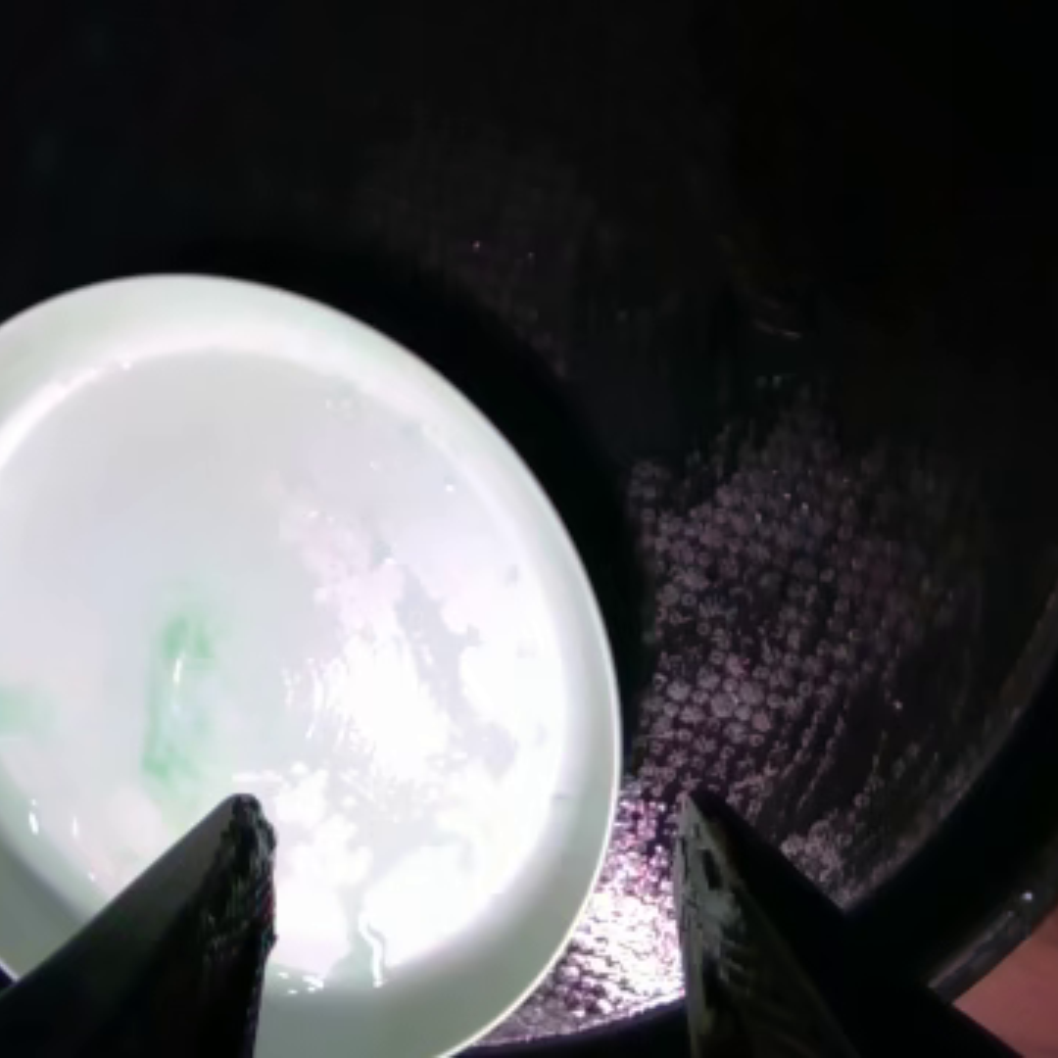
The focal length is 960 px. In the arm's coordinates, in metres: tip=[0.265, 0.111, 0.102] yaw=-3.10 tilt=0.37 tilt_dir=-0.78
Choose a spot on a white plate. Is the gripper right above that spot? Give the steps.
White plate: pixel (221, 586)
Where the gripper would land: (588, 623)
Offset right in the image: about -0.085 m
Offset up in the image: about 0.001 m
Image right, in the arm's axes = (cos(yaw), sin(yaw)) = (cos(-3.10), sin(-3.10)) = (-0.999, -0.042)
Image up, in the arm's axes = (-sin(yaw), cos(yaw)) = (0.042, -0.999)
Move = offset right * image right + offset up * image up = -0.085 * (-0.999, -0.042) + 0.001 * (0.042, -0.999) = (0.085, 0.003) m
New position = tip + move = (0.265, 0.111) + (0.085, 0.003) = (0.350, 0.114) m
Distance to move = sqrt(0.085^2 + 0.003^2) = 0.085 m
Lined up (within 0.02 m)? 0.085 >= 0.02, so no
